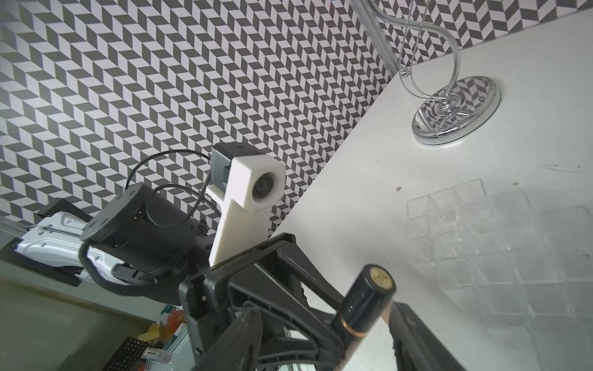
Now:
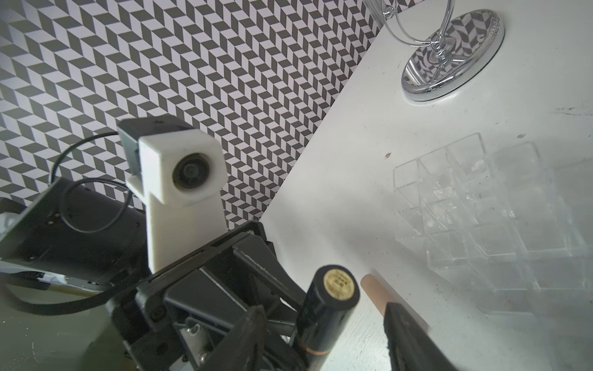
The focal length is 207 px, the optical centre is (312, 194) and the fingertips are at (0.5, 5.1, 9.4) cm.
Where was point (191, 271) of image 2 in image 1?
[247, 265]
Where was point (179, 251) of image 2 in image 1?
[233, 250]
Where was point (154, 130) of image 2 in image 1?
[241, 153]
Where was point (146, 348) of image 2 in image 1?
[207, 327]
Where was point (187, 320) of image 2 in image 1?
[245, 304]
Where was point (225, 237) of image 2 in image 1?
[266, 243]
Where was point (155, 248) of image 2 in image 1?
[219, 244]
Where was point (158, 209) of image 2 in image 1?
[233, 212]
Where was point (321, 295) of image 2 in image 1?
[369, 282]
